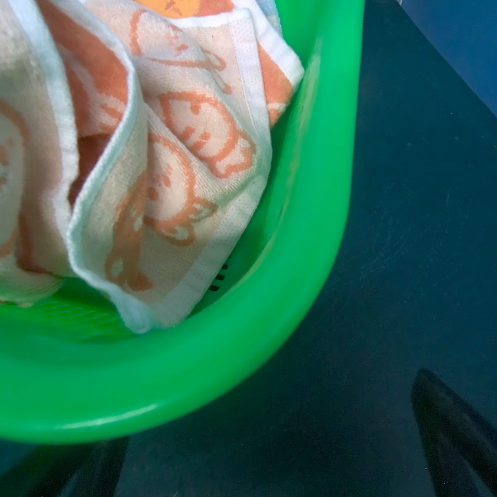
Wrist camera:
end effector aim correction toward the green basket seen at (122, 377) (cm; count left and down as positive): 3, -3
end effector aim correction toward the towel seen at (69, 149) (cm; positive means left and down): 7, -7
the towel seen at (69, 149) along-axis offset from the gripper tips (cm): 4
